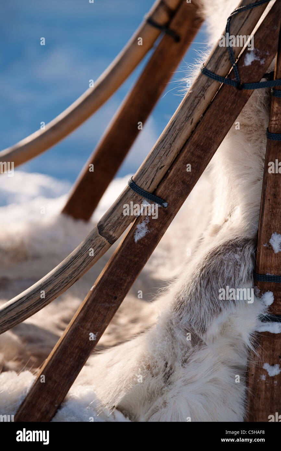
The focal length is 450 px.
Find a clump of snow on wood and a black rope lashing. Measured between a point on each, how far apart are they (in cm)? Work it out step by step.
Clump of snow on wood: at (141, 229), depth: about 62.5 cm
Black rope lashing: at (146, 194), depth: about 61.2 cm
Gap in the image plane: about 4.9 cm
Depth gap = 62.5 - 61.2 = 1.3 cm
Distance = sqrt(gap in the image plane^2 + depth gap^2) = sqrt(4.9^2 + 1.3^2) = 5.1 cm
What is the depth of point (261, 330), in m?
0.632
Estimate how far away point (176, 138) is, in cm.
60.4
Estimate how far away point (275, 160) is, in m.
0.606
